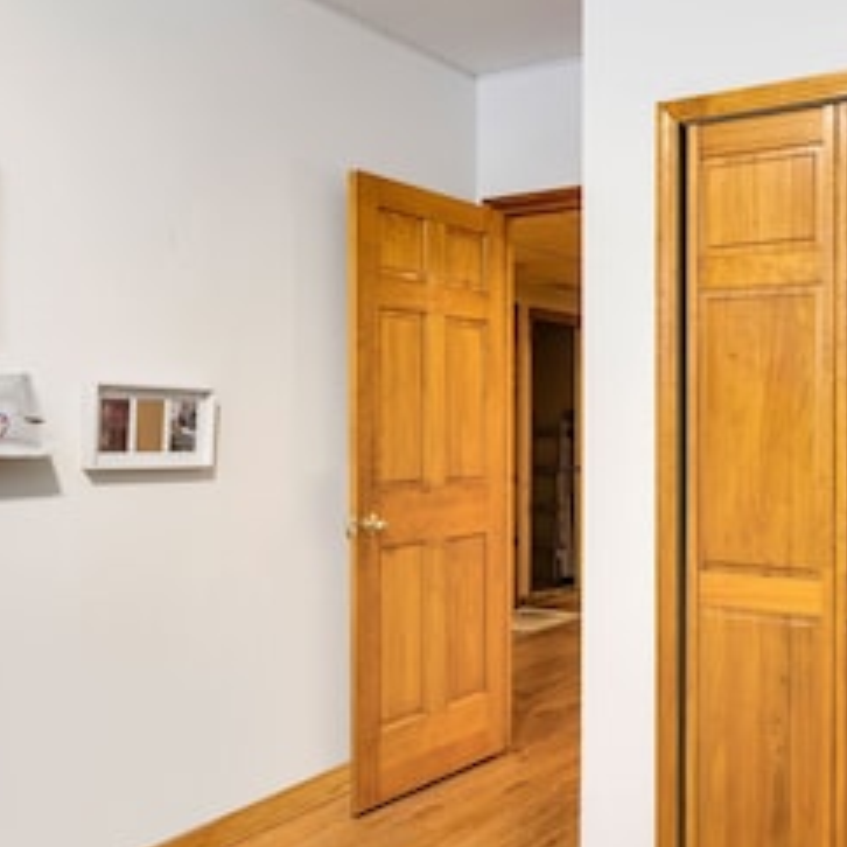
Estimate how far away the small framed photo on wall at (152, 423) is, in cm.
304.9
